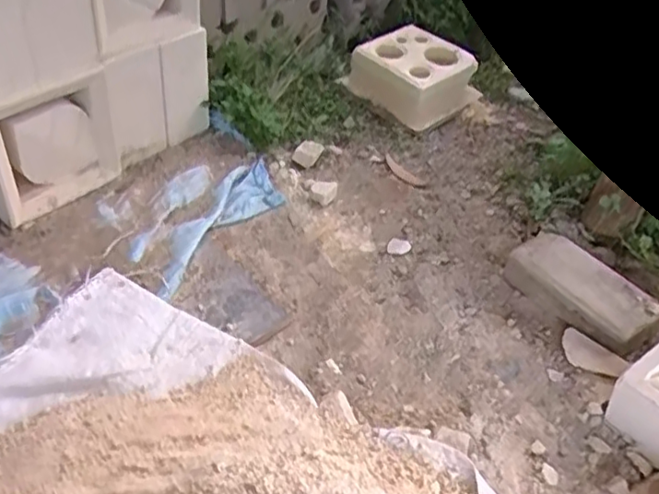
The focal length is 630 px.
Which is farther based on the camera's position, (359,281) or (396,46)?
(396,46)

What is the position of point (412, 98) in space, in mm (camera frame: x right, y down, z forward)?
(164, -295, 1248)

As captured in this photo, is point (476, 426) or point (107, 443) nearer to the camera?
point (107, 443)

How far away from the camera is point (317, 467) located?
0.645 meters

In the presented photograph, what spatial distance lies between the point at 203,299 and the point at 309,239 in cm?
22.1

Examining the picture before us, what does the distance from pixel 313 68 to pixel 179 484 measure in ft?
3.347

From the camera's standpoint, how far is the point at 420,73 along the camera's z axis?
1.310 metres

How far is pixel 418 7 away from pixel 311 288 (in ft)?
3.066

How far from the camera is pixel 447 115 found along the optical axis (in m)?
1.352

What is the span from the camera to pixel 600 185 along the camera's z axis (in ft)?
3.460

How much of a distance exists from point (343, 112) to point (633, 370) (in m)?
0.804

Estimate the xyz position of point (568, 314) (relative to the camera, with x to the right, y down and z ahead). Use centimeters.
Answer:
(34.0, 9.7, 89.8)

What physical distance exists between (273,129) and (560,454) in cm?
71.5

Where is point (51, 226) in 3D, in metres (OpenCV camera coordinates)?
(-0.426, -0.032, 0.964)

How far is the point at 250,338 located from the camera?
845 millimetres

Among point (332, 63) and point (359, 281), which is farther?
point (332, 63)

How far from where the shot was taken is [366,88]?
1381 mm

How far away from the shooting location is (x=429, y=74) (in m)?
1.304

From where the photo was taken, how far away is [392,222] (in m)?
1.074

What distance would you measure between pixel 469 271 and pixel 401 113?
0.449m

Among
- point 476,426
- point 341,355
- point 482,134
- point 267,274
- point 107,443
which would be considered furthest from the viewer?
point 482,134

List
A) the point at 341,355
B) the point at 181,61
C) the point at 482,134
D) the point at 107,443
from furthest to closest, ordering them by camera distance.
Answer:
the point at 482,134, the point at 181,61, the point at 341,355, the point at 107,443

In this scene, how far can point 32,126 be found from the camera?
914mm
